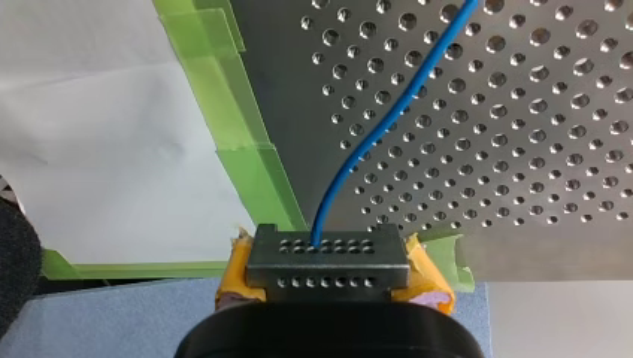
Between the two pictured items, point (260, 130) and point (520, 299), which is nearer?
point (260, 130)

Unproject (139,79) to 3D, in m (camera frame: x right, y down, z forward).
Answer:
(-0.114, -0.071, 0.288)

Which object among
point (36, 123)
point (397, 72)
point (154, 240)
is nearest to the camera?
point (397, 72)

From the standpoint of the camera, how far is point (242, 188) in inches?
13.33

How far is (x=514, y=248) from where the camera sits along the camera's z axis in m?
0.327

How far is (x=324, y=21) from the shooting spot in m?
0.236

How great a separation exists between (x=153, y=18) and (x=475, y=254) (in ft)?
0.887

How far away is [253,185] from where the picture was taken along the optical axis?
0.333 metres

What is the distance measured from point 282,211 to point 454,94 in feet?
0.517

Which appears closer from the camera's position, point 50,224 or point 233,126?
point 233,126

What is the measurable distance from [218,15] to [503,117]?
0.550 feet

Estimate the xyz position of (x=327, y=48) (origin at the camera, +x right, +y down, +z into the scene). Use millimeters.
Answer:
(5, -78, 245)

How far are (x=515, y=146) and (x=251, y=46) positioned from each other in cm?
16.4

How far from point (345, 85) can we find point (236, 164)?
10.6 centimetres

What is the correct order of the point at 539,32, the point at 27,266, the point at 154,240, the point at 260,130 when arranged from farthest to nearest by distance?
the point at 27,266, the point at 154,240, the point at 260,130, the point at 539,32

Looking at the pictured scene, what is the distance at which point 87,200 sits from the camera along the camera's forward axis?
39.4 cm

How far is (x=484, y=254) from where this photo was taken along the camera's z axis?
1.108 ft

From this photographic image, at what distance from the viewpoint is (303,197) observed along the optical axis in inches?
13.09

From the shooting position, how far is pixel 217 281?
0.449 metres

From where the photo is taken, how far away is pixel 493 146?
0.884 feet

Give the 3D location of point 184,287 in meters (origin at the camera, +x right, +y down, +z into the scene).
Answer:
(-0.136, 0.097, 0.458)

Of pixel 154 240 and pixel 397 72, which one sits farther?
pixel 154 240

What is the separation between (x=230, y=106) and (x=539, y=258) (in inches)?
9.63
